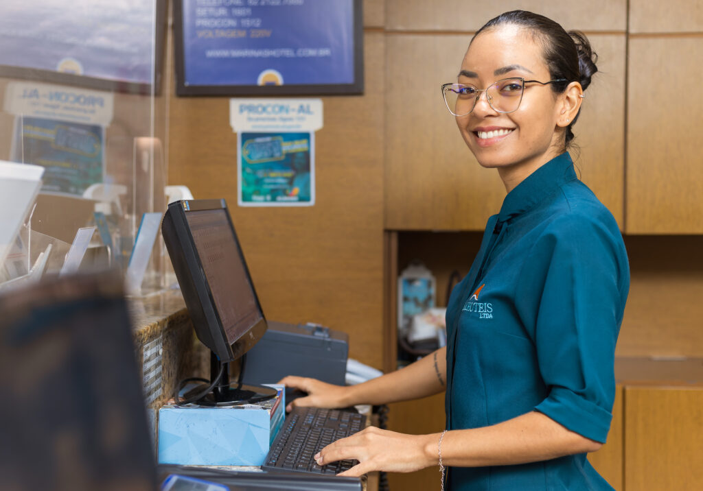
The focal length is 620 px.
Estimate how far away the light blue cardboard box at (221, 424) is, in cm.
110.7
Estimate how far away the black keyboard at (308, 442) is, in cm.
117.8
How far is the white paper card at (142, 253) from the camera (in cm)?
155.6
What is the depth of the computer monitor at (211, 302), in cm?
116.8
